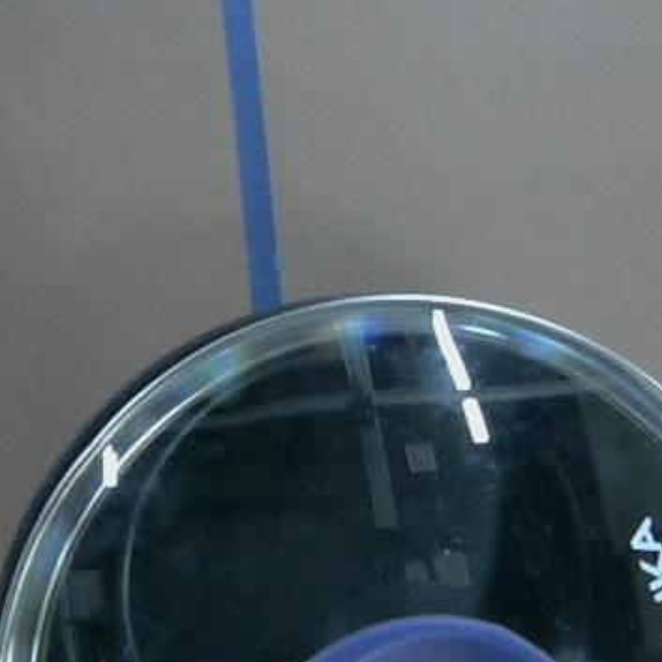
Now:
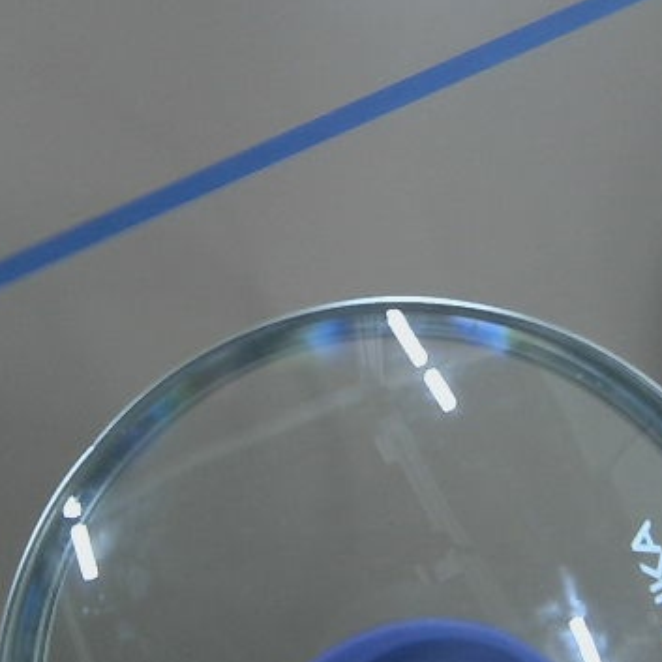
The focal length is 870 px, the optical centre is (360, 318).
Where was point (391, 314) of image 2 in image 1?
moved
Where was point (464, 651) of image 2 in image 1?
moved
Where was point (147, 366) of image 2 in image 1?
out of view
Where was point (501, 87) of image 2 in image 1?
out of view
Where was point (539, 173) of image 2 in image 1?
out of view
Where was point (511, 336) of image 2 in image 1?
moved
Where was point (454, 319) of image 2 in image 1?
moved
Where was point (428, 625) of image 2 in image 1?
moved
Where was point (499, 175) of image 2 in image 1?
out of view
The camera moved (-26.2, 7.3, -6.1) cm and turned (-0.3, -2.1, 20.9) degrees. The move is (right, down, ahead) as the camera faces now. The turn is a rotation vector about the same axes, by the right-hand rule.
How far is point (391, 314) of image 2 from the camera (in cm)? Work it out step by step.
Match in image 1: it moved, so can't triangulate
Estimated depth ≈ 22.1 cm
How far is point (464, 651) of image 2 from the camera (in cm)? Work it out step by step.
Match in image 1: it moved, so can't triangulate
Estimated depth ≈ 13.8 cm
